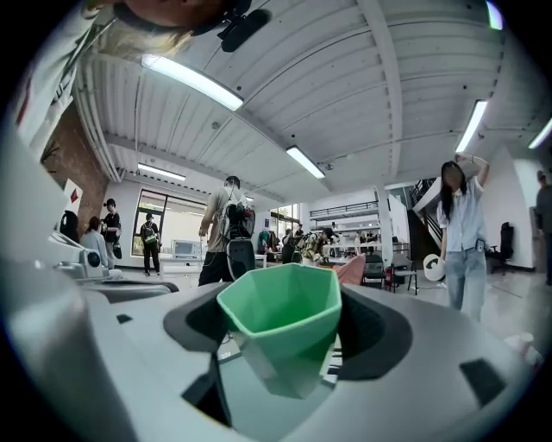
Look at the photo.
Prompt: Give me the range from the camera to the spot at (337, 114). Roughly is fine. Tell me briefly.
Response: Measured from the camera, the spot at (337, 114) is 1.6 m away.

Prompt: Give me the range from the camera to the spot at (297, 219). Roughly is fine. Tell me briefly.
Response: Measured from the camera, the spot at (297, 219) is 6.5 m away.

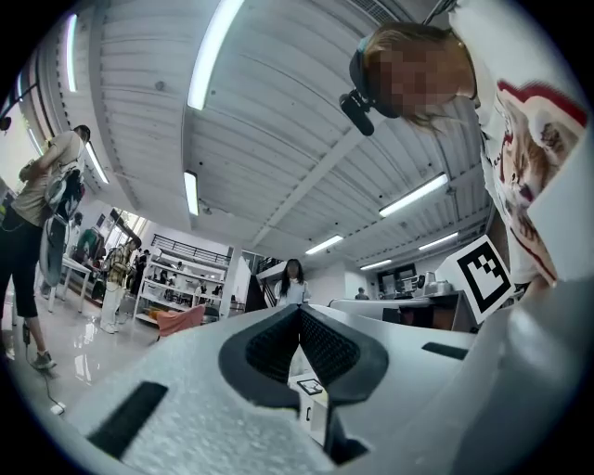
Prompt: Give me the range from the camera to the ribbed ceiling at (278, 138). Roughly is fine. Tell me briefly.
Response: Measured from the camera, the ribbed ceiling at (278, 138) is 1.6 m away.

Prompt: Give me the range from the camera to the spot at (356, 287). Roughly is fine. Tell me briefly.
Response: Measured from the camera, the spot at (356, 287) is 5.0 m away.

